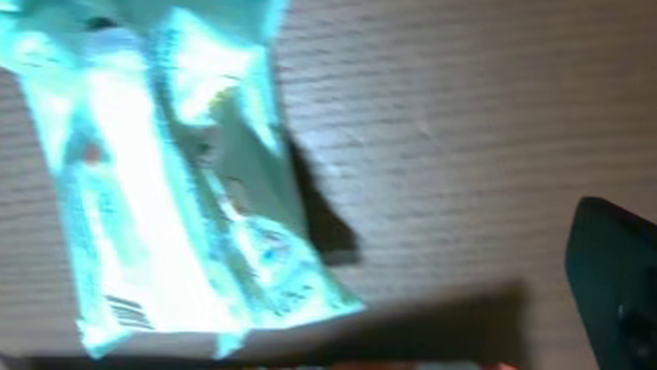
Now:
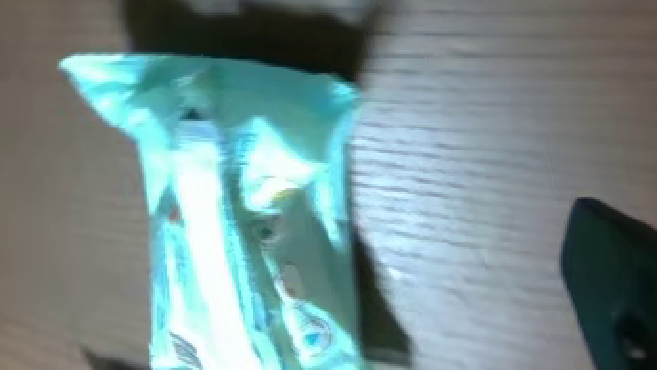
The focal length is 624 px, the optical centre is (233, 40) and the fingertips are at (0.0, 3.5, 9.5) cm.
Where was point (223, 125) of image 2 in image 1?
[139, 27]
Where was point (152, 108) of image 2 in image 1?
[44, 30]
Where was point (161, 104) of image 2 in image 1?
[55, 23]
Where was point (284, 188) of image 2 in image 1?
[218, 90]
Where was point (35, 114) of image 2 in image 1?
out of view
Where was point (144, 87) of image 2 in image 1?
[27, 10]
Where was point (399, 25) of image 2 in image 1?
out of view
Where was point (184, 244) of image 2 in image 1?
[112, 184]
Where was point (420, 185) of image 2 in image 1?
[349, 66]
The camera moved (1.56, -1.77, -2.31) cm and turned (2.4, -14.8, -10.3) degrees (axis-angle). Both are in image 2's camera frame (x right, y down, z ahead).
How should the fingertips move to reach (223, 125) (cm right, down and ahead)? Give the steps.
In image 1: (139, 27)
Lens distortion: small
With the camera's turn undone = (139, 27) rotated by (-2.4, 14.8, 10.3) degrees = (302, 51)
Disparity in x = 302 - 223 = 79 px
Pixels from centre = 302 - 233 = 69 px
Depth = (focal length * move right - pixels from centre * move ahead) / disparity = (624 * 1.56 - 69 * (-2.31)) / 79 = (973.44 - (-159.39)) / 79 = 1132.83 / 79 = 14.3 cm
Right of the camera = (x - centre x) * depth / focal length = (223 - 233) * 14.3 / 624 = -0.2 cm
Down from the camera = (y - centre y) * depth / focal length = (125 - 40) * 14.3 / 624 = 1.9 cm
From the fingertips = (right, down, depth) - fingertips = (-0.2, 1.9, 14.3) - (0.0, 3.5, 9.5) = (-0.2, -1.6, 4.8) cm
Between the fingers? no
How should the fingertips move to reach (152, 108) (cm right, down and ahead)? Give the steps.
In image 1: (44, 30)
Lens distortion: small
With the camera's turn undone = (44, 30) rotated by (-2.4, 14.8, 10.3) degrees = (212, 38)
Disparity in y = 38 - 108 = -70 px
Pixels from centre = 38 - 40 = -2 px
Depth = (focal length * move down - pixels from centre * move ahead) / disparity = (624 * (-1.77) - (-2) * (-2.31)) / (-70) = (-1104.48 - 4.62) / (-70) = -1109.1 / (-70) = 15.8 cm
Right of the camera = (x - centre x) * depth / focal length = (152 - 233) * 15.8 / 624 = -2.1 cm
Down from the camera = (y - centre y) * depth / focal length = (108 - 40) * 15.8 / 624 = 1.7 cm
From the fingertips = (right, down, depth) - fingertips = (-2.1, 1.7, 15.8) - (0.0, 3.5, 9.5) = (-2.1, -1.8, 6.3) cm
Between the fingers? no
